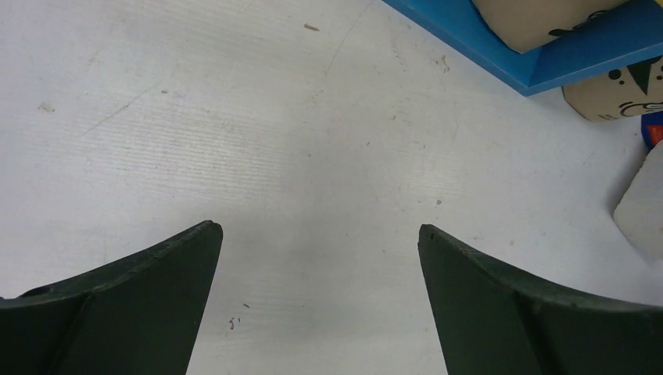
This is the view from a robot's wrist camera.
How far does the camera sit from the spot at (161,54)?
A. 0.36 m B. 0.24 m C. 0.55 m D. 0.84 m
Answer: B. 0.24 m
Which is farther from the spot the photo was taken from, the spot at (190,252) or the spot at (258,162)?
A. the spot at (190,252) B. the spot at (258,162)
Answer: B. the spot at (258,162)
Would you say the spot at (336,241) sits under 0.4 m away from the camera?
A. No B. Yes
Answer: B. Yes
